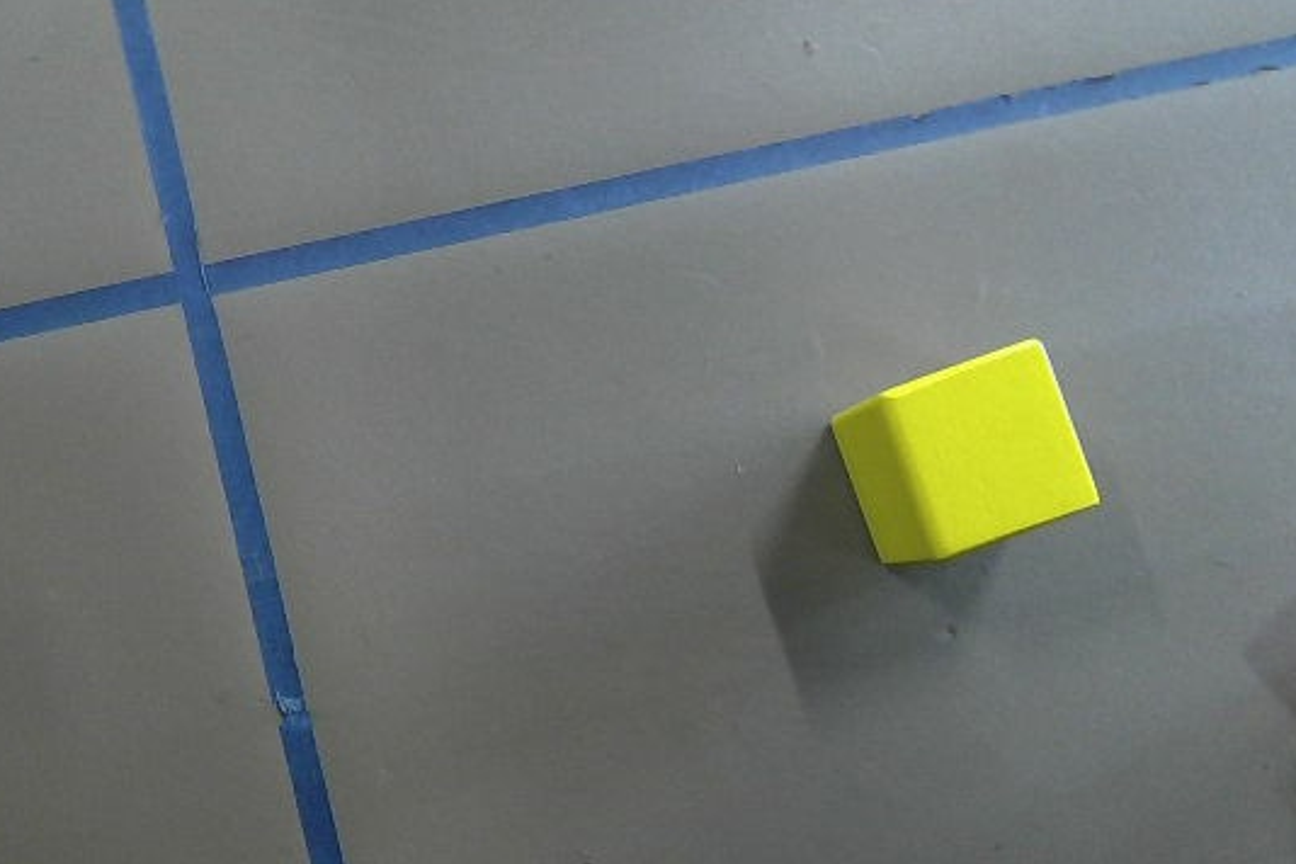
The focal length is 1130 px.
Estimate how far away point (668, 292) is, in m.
0.354
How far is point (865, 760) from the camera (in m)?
0.353
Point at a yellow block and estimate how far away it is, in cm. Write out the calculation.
Position in the image: (969, 455)
Edges: (856, 497), (1071, 418)
Span in the image = sqrt((1071 - 856)**2 + (497 - 418)**2) = 229 px
Physical span ~ 6.3 cm
Depth = focal length * physical span / span in the image = 1130 * 6.3 / 229 = 31.1 cm
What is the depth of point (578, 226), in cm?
35.4
